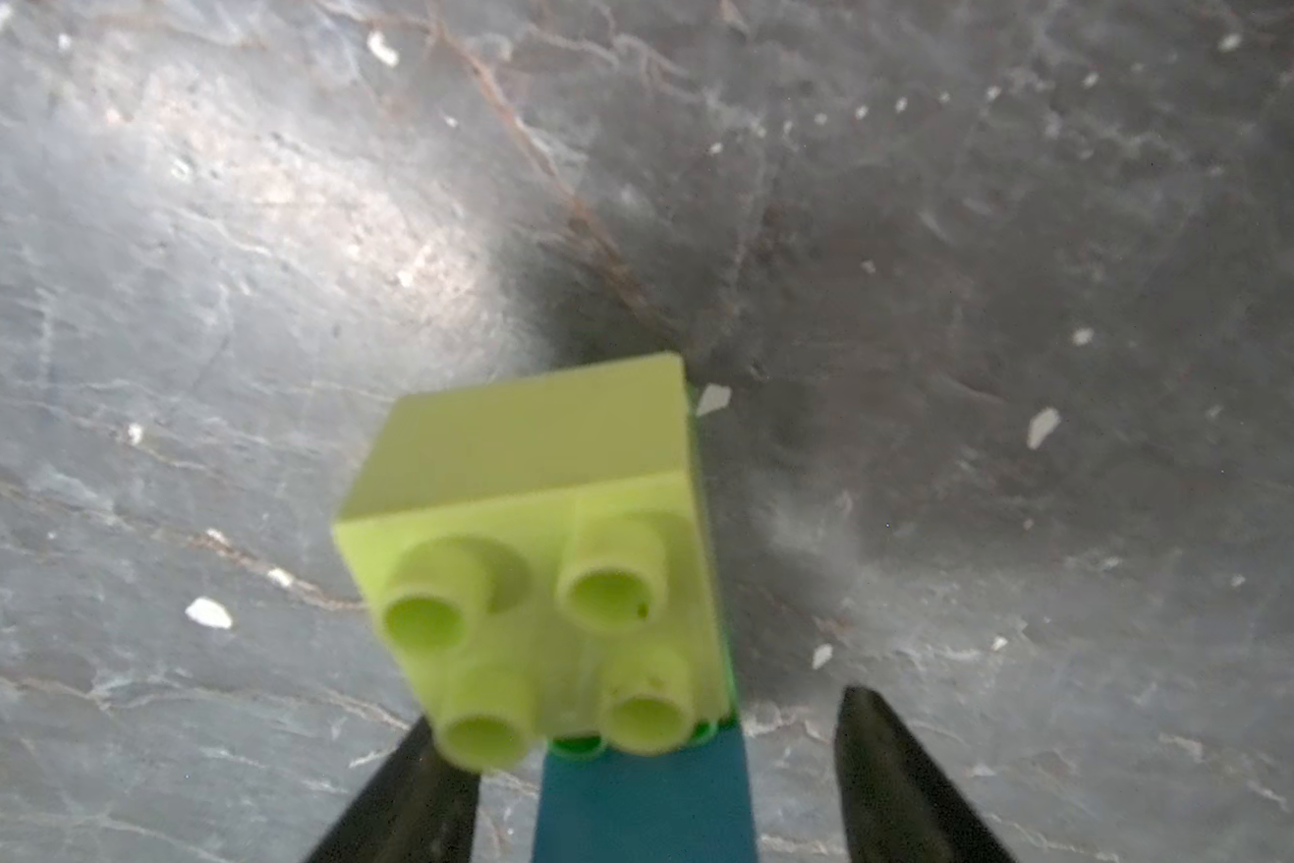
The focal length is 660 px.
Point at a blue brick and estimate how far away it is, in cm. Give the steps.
Pixel: (647, 857)
Edges: (534, 854), (753, 827)
Apparent size = sqrt((753 - 534)^2 + (854 - 827)^2) = 221 px
True size ≈ 3.1 cm
Depth = focal length * true size / apparent size = 660 * 3.1 / 221 = 9.3 cm
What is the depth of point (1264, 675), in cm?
13.1
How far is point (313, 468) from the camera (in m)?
0.10
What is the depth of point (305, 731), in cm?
13.5
